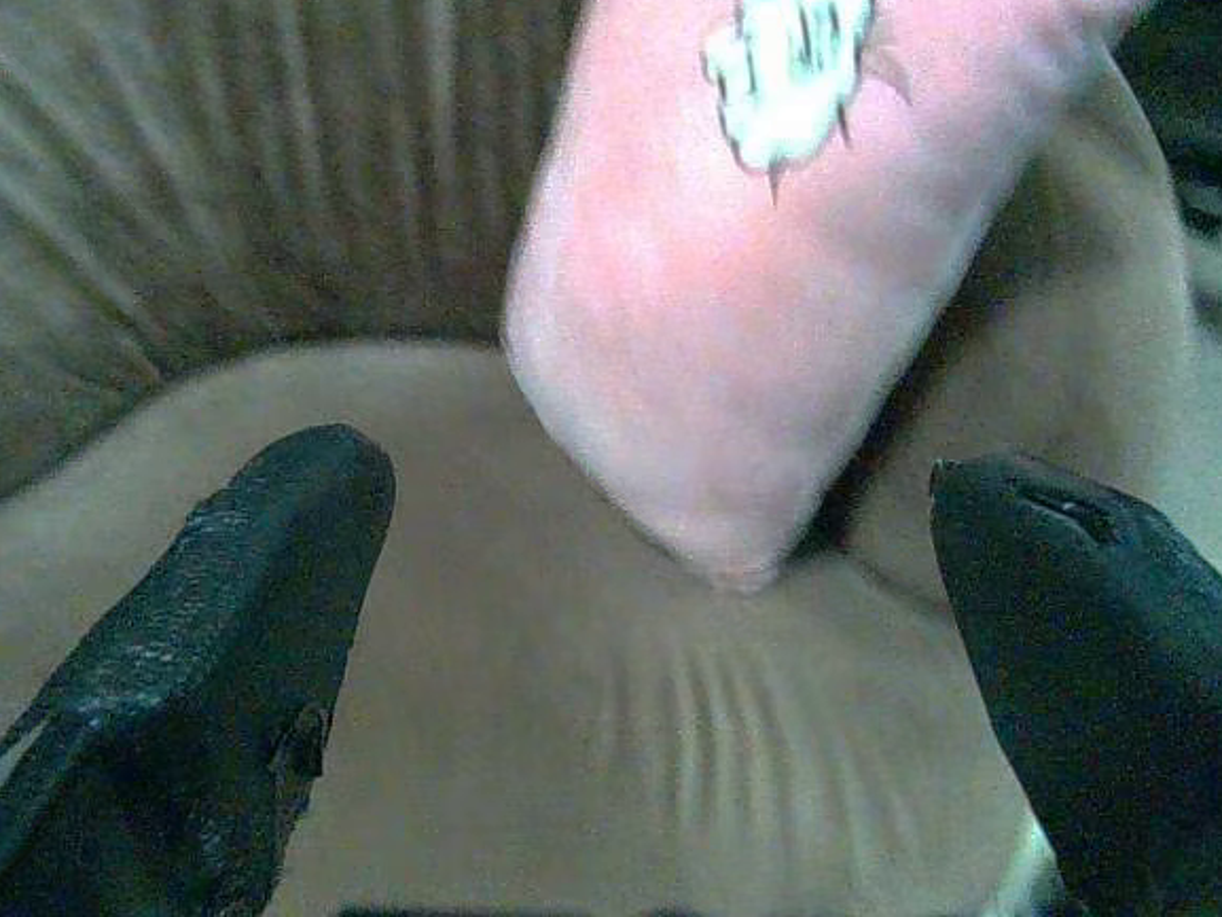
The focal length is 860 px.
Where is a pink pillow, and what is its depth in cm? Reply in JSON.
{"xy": [712, 335], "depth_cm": 42.8}
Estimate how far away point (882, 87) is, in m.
0.34
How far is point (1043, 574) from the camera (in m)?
0.08
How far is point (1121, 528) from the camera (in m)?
0.08
